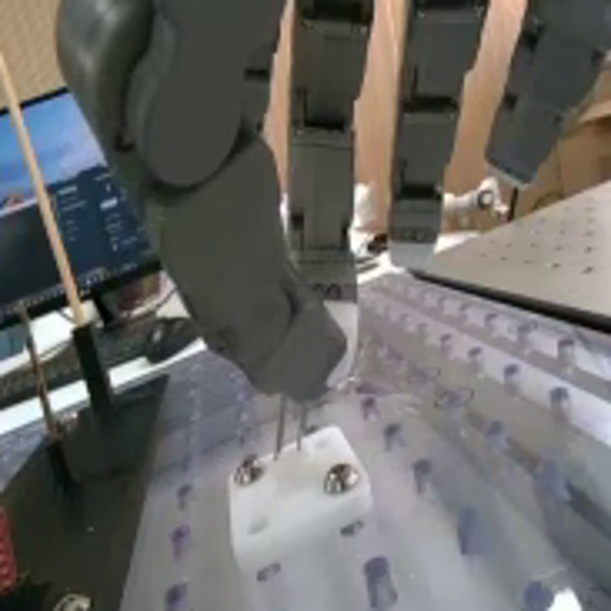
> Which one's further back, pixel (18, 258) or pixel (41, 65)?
Pixel (41, 65).
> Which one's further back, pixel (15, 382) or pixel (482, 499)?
Pixel (15, 382).
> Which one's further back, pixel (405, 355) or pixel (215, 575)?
Pixel (405, 355).
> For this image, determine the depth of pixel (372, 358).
About 8.8 inches.
